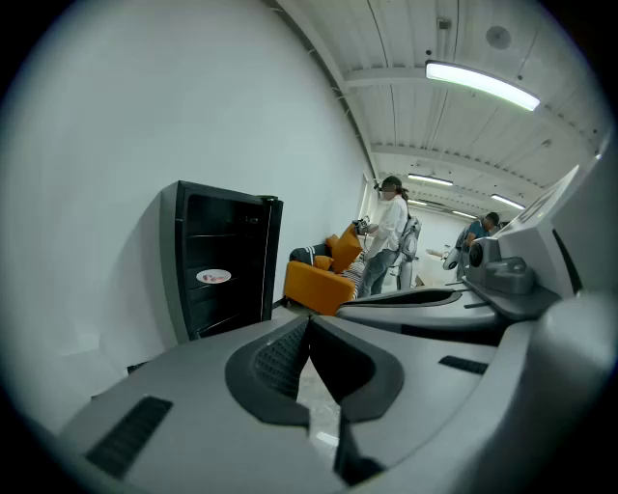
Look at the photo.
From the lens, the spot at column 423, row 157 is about 7.5 feet away.
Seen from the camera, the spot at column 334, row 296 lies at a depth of 4.3 feet.
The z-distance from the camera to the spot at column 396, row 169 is 11.0 feet.
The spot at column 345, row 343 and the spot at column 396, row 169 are 15.0 feet apart.
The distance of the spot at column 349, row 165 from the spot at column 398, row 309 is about 8.6 feet.
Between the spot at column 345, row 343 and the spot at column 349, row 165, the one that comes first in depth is the spot at column 345, row 343.
